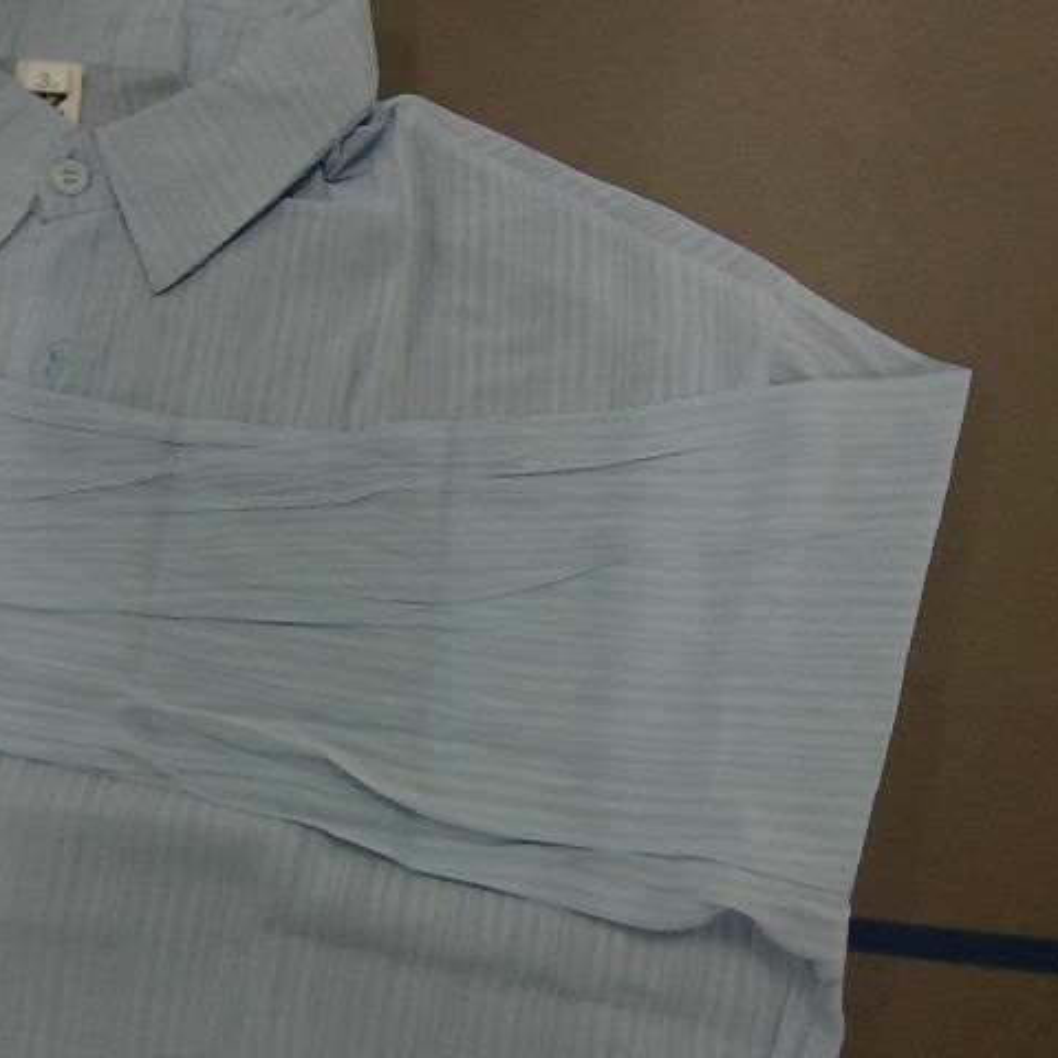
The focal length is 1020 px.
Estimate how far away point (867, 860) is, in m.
0.31
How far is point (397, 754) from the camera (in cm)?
31.8
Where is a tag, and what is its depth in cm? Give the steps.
Location: (54, 82)
Endpoints: (27, 88), (80, 93)
Size in pixels = √((80 - 27)² + (93 - 88)²) = 53 px
Physical size ≈ 1.9 cm
Depth = focal length × physical size / size in pixels = 1020 × 1.9 / 53 = 36.6 cm
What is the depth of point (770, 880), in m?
0.29
